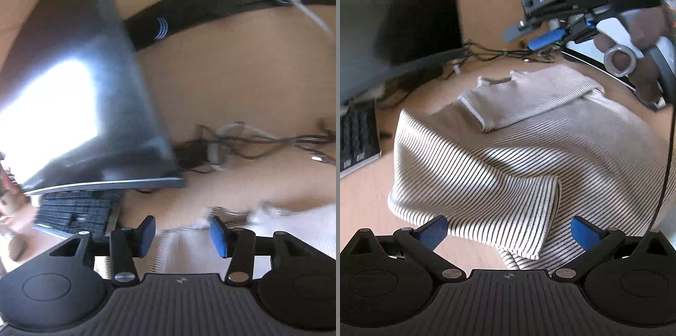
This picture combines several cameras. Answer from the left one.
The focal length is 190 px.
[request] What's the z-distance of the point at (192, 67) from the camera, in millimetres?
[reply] 361 mm, roughly.
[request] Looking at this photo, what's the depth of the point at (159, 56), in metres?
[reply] 0.369 m, roughly.
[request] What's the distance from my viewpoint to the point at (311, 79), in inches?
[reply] 10.7 in, roughly.
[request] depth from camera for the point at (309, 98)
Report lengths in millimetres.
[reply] Somewhere near 298 mm.
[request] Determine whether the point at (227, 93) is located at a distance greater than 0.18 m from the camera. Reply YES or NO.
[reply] YES
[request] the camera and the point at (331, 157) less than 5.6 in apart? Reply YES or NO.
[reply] NO
